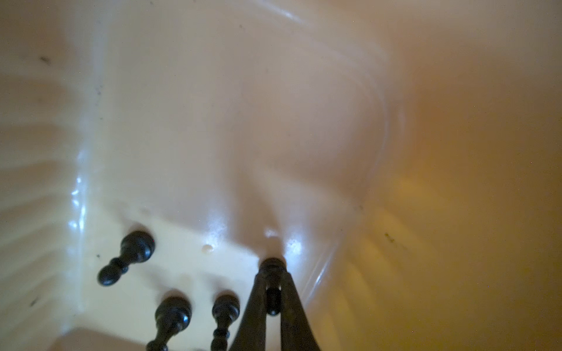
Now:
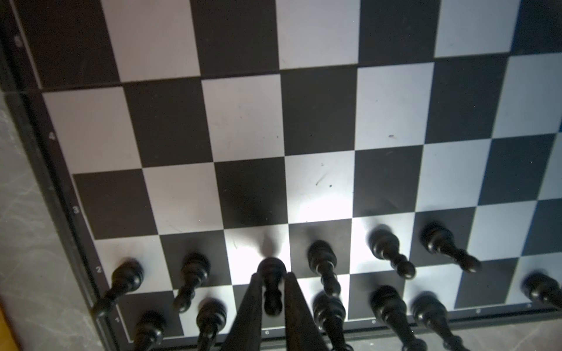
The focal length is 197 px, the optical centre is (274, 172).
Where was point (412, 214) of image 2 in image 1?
out of view
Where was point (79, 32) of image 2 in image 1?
out of view
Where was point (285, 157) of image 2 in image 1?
out of view
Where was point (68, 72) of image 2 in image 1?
out of view
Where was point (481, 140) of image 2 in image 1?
out of view
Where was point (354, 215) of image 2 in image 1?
out of view
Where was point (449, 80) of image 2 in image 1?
out of view
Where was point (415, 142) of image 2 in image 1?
out of view
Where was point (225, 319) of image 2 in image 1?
out of view
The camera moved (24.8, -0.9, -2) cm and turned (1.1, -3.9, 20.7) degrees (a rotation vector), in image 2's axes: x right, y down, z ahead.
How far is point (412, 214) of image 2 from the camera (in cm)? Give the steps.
Same point in image 1: out of view, so can't triangulate
Depth by eye ≈ 11.1 cm
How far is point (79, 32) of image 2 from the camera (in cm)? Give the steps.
Same point in image 1: out of view, so can't triangulate
Depth by eye ≈ 8.3 cm
